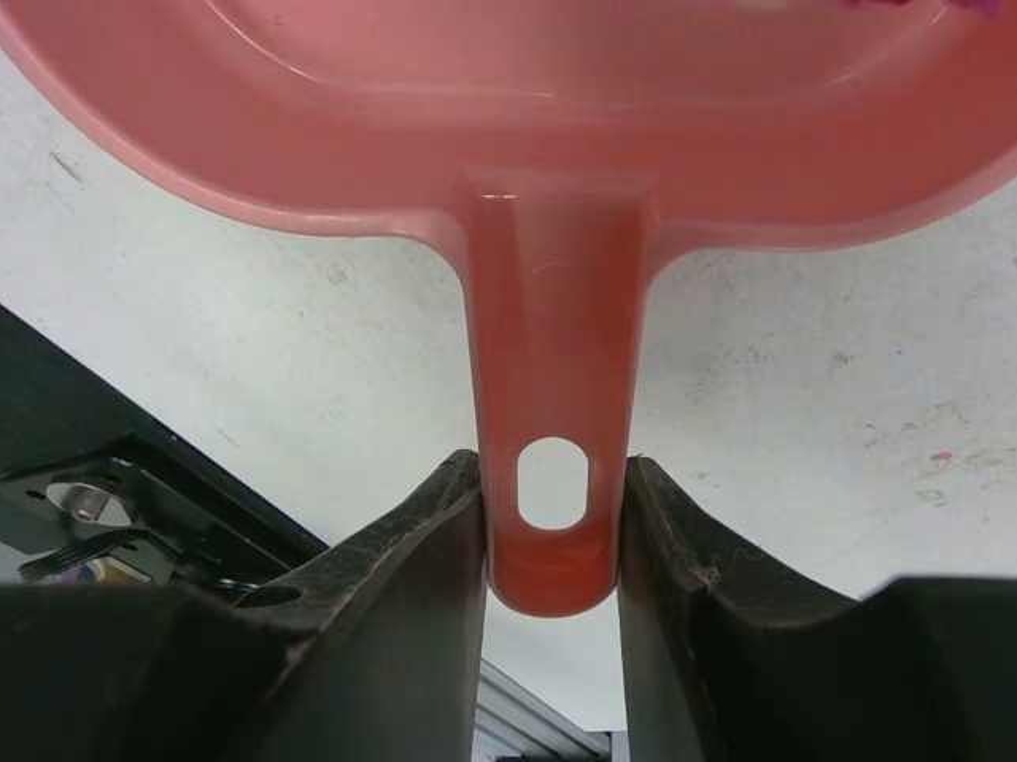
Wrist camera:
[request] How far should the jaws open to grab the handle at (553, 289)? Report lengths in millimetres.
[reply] Something like 25 millimetres.
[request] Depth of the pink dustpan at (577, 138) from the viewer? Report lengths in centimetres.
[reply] About 11 centimetres.
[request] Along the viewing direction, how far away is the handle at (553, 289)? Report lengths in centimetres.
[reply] It's roughly 10 centimetres from the lens.
